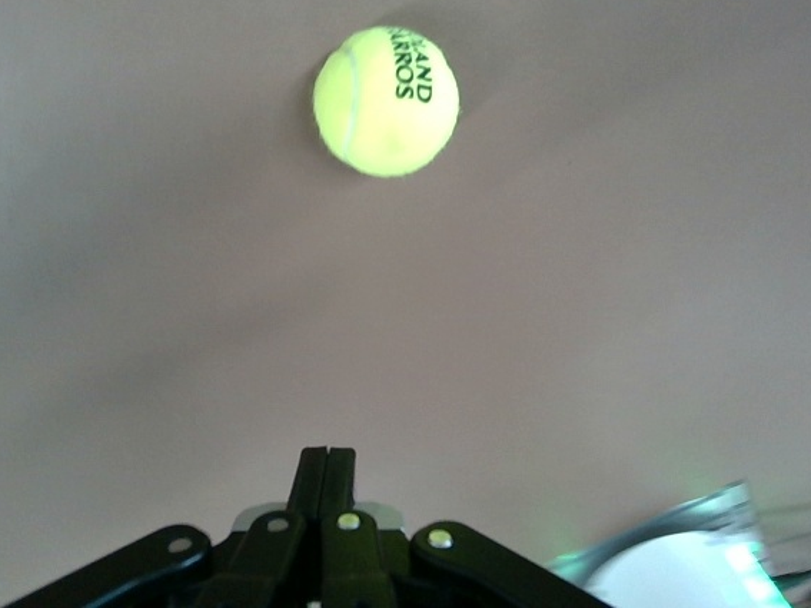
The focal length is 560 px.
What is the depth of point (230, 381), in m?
0.374
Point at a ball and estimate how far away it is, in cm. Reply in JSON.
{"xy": [386, 100], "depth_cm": 25.0}
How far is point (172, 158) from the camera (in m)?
0.296
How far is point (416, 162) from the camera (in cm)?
27.1
